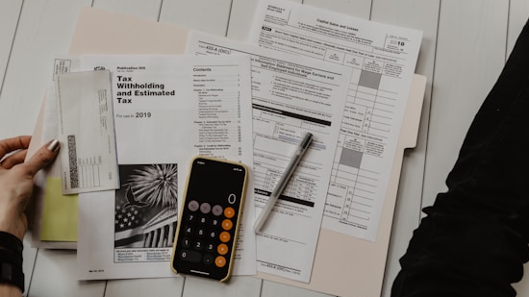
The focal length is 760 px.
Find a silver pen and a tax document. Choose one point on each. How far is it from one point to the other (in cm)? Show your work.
Silver pen: pixel (283, 181), depth: about 93.6 cm
Tax document: pixel (277, 142), depth: about 95.2 cm
Gap across the image: about 4.9 cm
Depth gap = 95.2 - 93.6 = 1.6 cm
Total distance = sqrt(gap across the image^2 + depth gap^2) = sqrt(4.9^2 + 1.6^2) = 5.2 cm
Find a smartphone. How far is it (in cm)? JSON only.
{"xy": [210, 218], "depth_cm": 93.2}
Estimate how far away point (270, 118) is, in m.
0.96
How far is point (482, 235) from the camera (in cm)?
82.2
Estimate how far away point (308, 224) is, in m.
0.94
